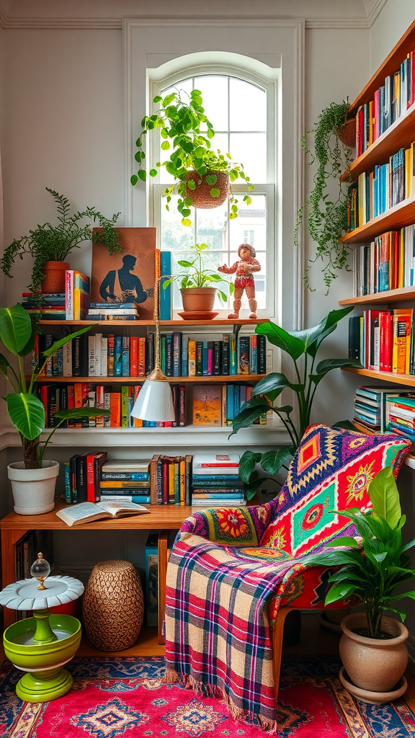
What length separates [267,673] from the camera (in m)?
1.90

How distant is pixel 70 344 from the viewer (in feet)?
9.49

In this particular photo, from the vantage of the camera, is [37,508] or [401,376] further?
[37,508]

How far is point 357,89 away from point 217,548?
238cm

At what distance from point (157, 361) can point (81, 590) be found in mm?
961

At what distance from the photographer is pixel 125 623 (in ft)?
8.16

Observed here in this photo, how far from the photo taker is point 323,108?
2.96 m

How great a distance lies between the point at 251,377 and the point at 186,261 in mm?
717

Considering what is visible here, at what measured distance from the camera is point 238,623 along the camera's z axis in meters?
1.95

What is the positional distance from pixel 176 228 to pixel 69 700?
2.29 m

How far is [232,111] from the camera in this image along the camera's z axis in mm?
3146

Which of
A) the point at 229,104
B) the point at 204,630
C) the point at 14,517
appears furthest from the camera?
the point at 229,104

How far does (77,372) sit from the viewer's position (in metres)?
2.90

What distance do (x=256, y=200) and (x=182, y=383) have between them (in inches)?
43.1

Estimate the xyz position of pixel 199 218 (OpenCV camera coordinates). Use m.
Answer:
(-0.04, -0.83, 3.17)

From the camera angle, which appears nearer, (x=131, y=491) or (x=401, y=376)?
(x=401, y=376)

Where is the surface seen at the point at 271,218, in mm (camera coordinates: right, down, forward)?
(352, -829, 3160)

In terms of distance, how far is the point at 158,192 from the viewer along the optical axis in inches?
125

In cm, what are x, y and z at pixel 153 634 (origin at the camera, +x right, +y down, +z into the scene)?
(-25, 124, 267)

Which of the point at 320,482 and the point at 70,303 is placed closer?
the point at 320,482

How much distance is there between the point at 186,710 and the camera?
2059mm

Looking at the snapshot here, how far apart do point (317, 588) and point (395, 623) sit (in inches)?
15.4

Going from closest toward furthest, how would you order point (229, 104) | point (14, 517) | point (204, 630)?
point (204, 630) → point (14, 517) → point (229, 104)
